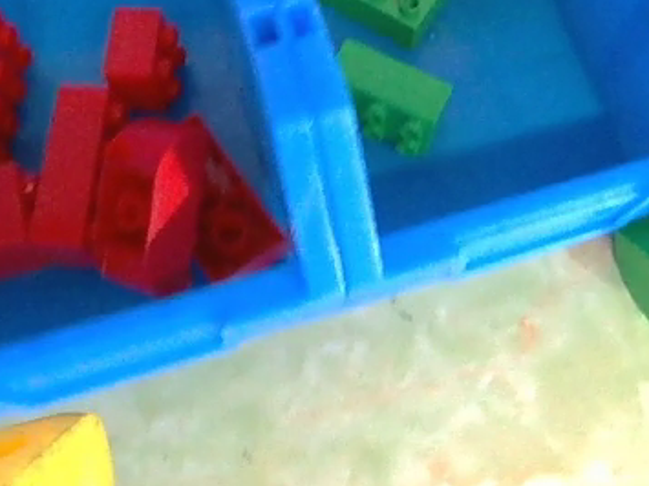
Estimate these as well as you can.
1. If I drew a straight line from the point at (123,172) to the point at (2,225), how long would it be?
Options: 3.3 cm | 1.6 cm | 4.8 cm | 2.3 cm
4.8 cm
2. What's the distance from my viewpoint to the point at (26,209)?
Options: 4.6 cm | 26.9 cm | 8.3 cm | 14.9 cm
26.9 cm
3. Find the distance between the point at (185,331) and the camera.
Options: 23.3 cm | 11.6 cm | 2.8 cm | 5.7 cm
23.3 cm
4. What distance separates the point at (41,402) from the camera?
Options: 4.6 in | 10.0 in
10.0 in
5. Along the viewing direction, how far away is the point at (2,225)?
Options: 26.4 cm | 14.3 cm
26.4 cm
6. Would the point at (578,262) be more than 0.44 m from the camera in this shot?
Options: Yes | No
No
